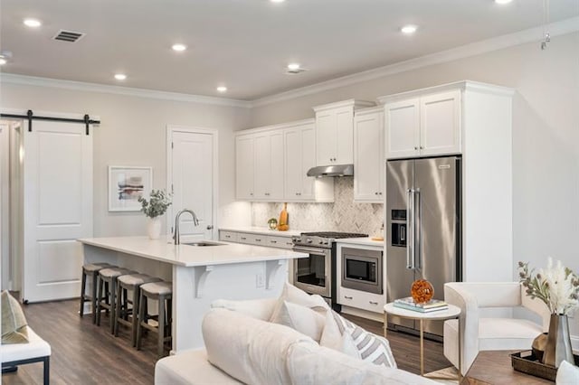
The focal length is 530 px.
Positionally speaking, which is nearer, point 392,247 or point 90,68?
point 392,247

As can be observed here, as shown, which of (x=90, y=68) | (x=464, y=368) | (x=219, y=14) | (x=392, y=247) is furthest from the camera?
(x=90, y=68)

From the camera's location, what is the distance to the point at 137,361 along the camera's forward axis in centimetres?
441

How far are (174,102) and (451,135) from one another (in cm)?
460

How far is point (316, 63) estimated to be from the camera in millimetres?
6141

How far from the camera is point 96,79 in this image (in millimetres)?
6957

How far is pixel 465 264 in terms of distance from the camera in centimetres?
473

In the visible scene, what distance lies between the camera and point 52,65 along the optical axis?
621 cm

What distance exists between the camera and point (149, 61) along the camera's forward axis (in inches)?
237

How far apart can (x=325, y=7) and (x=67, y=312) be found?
15.0ft

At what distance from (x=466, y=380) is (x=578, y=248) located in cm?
255

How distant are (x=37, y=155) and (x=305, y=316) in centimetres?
577

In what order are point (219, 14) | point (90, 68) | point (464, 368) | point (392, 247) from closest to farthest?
1. point (464, 368)
2. point (219, 14)
3. point (392, 247)
4. point (90, 68)

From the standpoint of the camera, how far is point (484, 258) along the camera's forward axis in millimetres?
4859

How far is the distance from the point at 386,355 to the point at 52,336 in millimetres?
4159

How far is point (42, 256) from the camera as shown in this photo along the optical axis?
689cm

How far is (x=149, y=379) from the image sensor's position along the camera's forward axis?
3.95 meters

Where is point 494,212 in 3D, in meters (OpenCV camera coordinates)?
(1.91, 0.19, 4.93)

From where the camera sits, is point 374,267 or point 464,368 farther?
point 374,267

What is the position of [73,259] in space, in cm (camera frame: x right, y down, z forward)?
(-290, 90, 711)

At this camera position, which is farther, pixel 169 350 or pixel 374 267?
pixel 374 267

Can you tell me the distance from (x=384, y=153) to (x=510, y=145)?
121cm

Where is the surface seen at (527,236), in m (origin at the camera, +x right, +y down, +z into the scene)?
(2.22, 0.41, 4.93)
